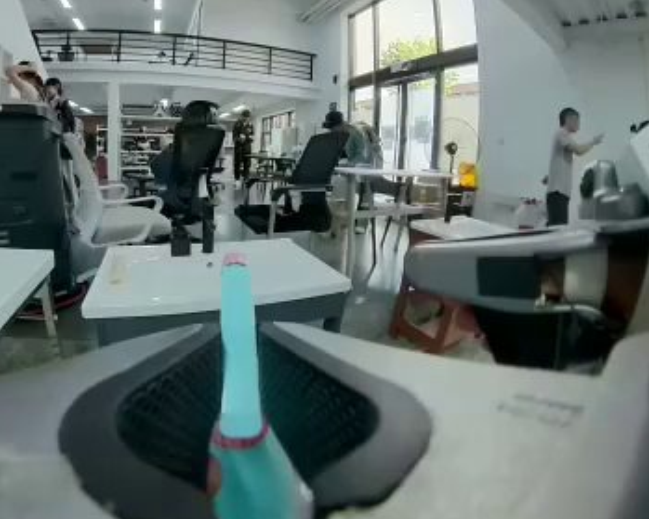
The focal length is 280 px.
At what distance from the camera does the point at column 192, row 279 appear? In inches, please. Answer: 28.4 inches
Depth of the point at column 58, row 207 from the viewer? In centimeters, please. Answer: 92.2 centimeters
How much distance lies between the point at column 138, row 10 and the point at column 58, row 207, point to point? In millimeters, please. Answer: 6096 millimeters
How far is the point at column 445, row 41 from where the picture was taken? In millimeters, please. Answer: 3766 millimeters
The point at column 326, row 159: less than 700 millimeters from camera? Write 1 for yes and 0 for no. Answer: 0
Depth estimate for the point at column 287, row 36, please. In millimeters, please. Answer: 5298 millimeters
